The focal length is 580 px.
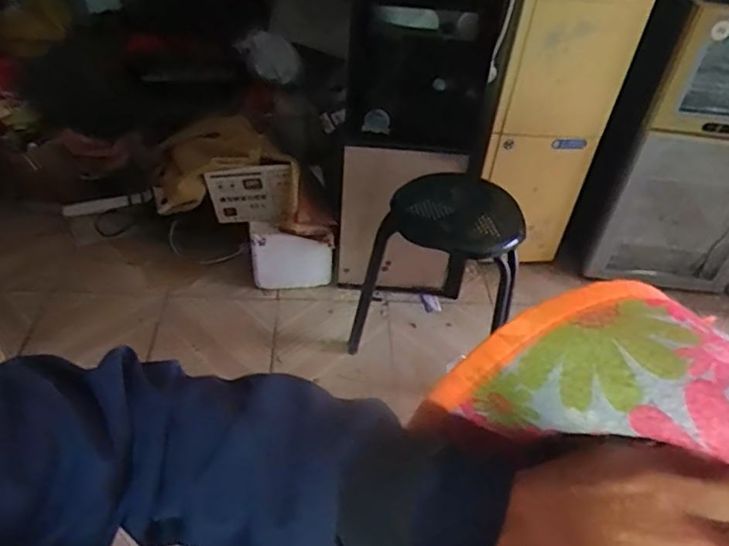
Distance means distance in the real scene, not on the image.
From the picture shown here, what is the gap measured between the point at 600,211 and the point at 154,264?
3.878 feet

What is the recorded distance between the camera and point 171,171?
4.283 feet

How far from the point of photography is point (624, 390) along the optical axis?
0.253 m

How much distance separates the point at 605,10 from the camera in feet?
3.917

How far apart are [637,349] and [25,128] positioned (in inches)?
63.37

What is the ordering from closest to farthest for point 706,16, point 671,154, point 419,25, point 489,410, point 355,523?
point 355,523
point 489,410
point 419,25
point 706,16
point 671,154

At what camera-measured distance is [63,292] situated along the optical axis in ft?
5.016

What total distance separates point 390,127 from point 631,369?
1074mm

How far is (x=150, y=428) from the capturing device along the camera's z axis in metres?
0.319

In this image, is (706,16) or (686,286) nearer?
(706,16)

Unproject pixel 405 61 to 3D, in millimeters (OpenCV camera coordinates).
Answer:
(82, -420, 1155)

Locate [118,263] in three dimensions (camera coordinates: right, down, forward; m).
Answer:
(-0.661, -0.026, 1.563)

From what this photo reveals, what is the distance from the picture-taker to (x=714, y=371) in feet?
0.809

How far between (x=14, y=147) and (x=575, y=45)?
1.417 metres

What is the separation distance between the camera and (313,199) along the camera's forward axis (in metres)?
1.337

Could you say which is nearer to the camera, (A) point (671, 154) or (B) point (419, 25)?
(B) point (419, 25)

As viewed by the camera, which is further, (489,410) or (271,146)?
(271,146)

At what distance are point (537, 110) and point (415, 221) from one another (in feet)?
1.264

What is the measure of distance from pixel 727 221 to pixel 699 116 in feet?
1.211

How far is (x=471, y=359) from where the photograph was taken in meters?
0.301

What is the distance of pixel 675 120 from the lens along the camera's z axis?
1304mm

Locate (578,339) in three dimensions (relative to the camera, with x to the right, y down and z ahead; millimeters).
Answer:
(99, 31, 271)

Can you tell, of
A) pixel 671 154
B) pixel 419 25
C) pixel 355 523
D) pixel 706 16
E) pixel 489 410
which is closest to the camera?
pixel 355 523
